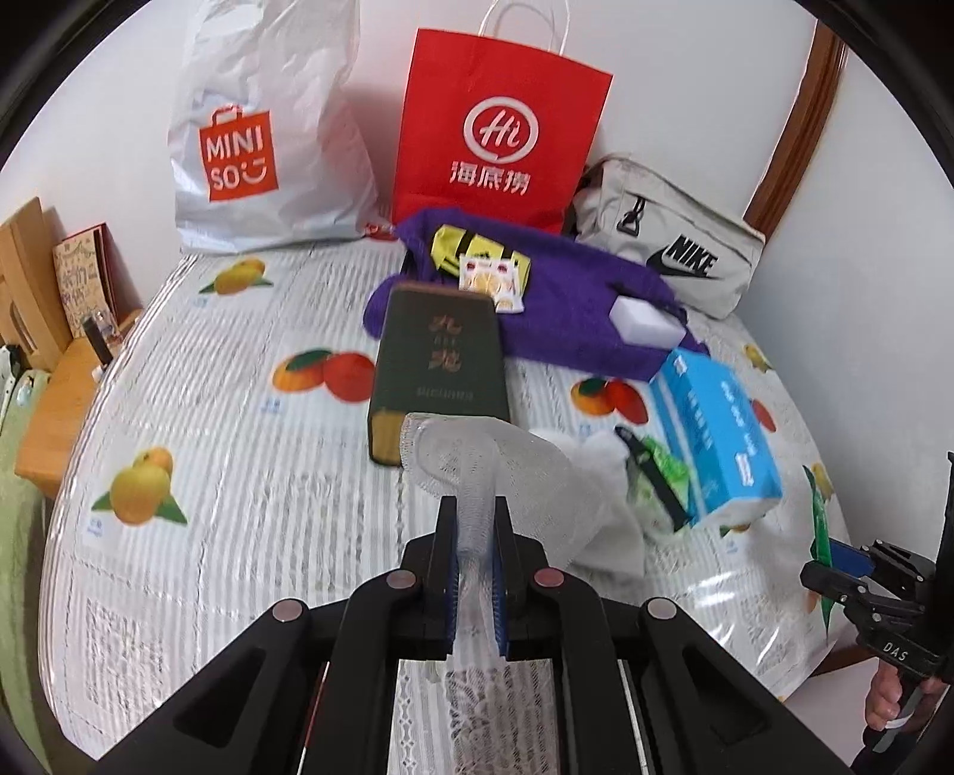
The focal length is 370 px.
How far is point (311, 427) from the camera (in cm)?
23.8
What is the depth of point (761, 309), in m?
0.586
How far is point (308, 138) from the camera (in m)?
0.240
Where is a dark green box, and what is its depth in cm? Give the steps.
Location: (439, 364)
Edge pixels: (375, 370), (506, 391)
Size in the image = sqrt((506 - 375)^2 + (391 - 370)^2) = 133 px
Physical size ≈ 7.7 cm
Depth = focal length * physical size / size in the image = 370 * 7.7 / 133 = 21.4 cm
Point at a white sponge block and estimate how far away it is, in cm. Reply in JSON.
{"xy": [647, 322], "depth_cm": 35.5}
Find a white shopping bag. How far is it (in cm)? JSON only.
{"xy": [263, 138], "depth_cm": 22.2}
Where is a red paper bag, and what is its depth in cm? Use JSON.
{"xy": [495, 132], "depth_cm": 32.6}
